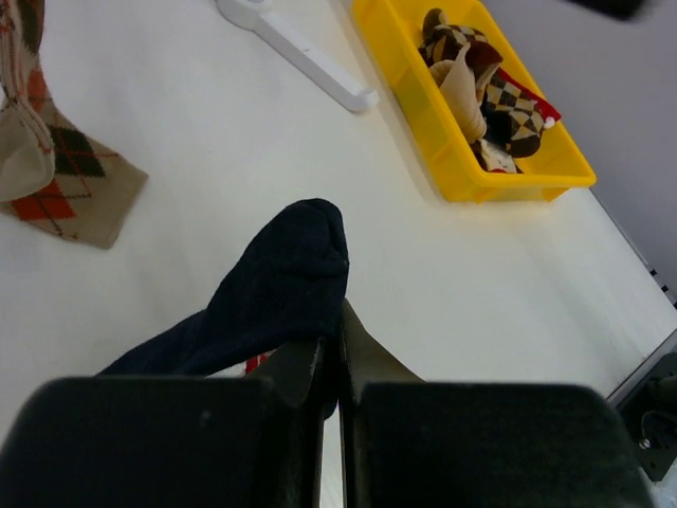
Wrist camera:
From the camera, how far is the spot at pixel (28, 213)? -> 26.4 centimeters
depth of the spot at pixel (655, 211) -> 69.4 centimeters
If I'm looking through this camera, how far away is the spot at pixel (517, 318)? -> 43.7 centimeters
Is the distance from the camera to the spot at pixel (637, 220) smaller than the distance from the camera to the spot at pixel (529, 158)? Yes or no? -> no
